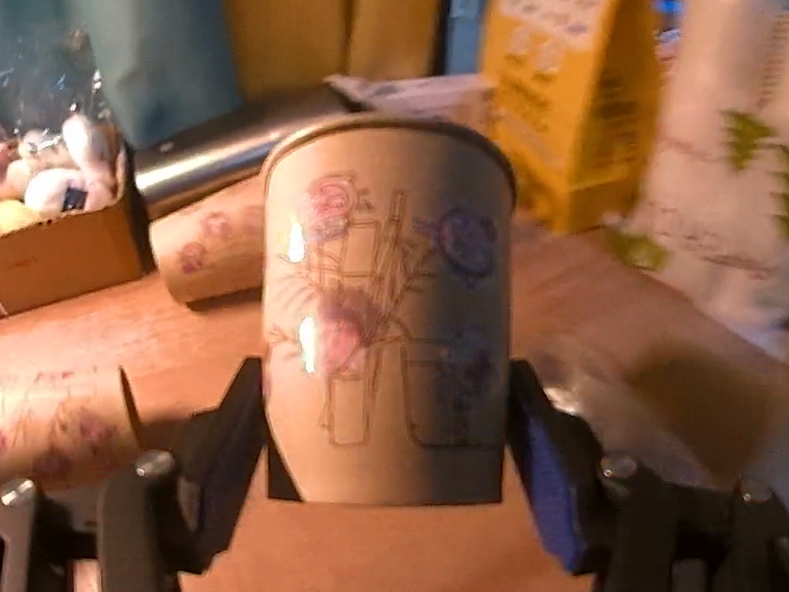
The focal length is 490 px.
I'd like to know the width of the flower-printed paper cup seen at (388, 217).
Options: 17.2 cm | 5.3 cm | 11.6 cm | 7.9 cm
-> 5.3 cm
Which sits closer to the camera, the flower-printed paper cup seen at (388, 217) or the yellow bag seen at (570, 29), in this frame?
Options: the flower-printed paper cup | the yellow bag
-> the flower-printed paper cup
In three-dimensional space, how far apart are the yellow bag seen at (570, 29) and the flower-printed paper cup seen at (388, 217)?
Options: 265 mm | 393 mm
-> 265 mm
